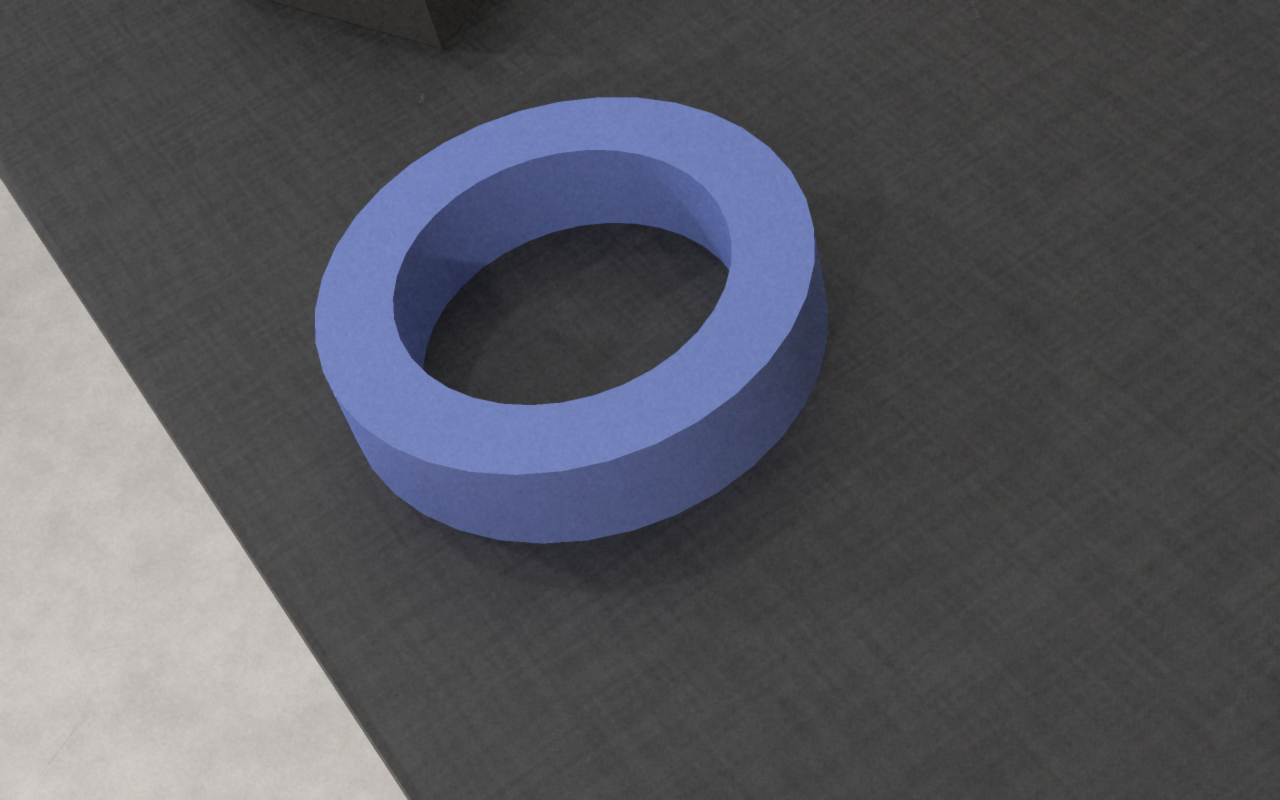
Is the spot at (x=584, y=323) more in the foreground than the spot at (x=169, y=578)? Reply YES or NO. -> YES
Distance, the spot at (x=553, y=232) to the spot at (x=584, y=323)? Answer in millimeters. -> 32 mm
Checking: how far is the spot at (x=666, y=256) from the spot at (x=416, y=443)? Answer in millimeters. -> 87 mm
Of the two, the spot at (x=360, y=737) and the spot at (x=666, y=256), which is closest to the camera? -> the spot at (x=666, y=256)
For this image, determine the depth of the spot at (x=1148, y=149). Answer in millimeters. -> 437 mm
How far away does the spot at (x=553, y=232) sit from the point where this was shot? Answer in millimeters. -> 458 mm
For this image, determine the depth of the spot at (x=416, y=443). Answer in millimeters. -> 391 mm
